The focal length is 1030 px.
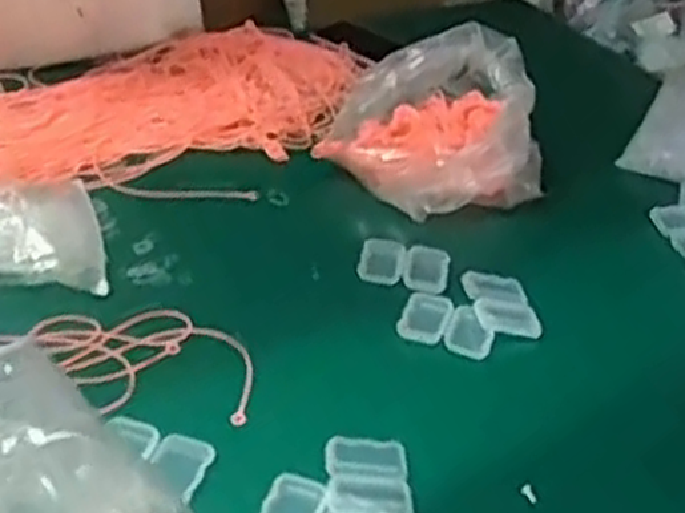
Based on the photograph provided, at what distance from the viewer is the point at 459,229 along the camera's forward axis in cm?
102.9

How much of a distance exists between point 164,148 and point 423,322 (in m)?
0.340

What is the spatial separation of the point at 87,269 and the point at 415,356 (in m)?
0.277

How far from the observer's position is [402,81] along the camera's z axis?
111.7 cm

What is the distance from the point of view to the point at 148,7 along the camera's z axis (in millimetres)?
1196

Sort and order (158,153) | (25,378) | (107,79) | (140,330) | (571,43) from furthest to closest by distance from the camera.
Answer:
(571,43), (107,79), (158,153), (140,330), (25,378)

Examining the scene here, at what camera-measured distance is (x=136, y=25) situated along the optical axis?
47.08 inches

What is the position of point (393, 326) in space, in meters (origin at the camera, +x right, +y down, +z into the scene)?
(0.042, 0.057, 0.848)

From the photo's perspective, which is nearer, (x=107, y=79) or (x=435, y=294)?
(x=435, y=294)

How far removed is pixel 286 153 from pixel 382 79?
0.460 feet

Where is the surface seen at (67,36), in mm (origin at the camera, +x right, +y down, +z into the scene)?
(-296, -237, 1132)

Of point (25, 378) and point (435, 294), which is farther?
point (435, 294)

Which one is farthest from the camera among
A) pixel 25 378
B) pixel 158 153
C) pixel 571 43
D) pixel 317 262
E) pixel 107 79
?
pixel 571 43

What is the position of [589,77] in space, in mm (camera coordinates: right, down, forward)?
(369, -267, 1520)

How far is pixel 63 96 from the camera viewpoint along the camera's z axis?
3.590ft

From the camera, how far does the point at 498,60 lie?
3.665ft

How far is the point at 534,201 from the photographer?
1.046m

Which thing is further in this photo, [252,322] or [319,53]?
[319,53]

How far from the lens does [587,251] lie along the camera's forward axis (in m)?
1.027

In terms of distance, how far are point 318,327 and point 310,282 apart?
0.177 ft

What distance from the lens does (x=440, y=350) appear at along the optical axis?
84.0 cm

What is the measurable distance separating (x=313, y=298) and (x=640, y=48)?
85.8 centimetres

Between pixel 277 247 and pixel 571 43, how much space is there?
80.9 centimetres
